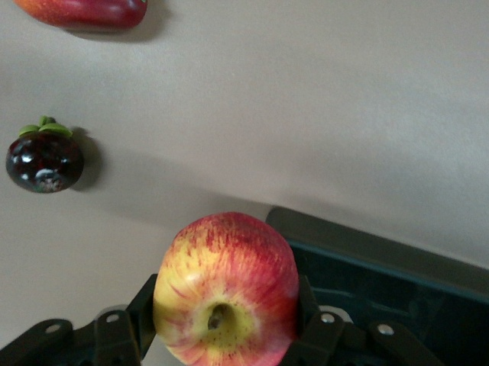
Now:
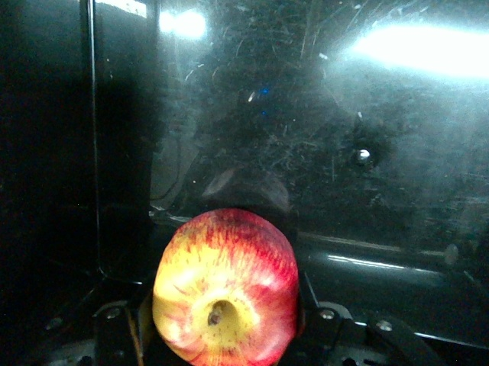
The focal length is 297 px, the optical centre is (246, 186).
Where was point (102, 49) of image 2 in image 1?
hidden
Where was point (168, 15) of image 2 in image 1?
hidden
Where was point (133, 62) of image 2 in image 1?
hidden
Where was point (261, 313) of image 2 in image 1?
moved
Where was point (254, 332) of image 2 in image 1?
moved
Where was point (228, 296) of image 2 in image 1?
moved
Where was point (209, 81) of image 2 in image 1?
hidden
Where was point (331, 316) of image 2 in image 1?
on the gripper
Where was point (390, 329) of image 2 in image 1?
on the gripper
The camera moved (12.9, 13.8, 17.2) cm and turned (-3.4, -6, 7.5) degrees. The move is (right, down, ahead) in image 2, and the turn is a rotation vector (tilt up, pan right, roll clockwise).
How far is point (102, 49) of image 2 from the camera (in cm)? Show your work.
Match in image 1: hidden, so can't triangulate
Depth by eye ≈ 15.5 cm
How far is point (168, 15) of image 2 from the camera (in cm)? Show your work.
Match in image 1: hidden, so can't triangulate
Depth by eye ≈ 14.7 cm
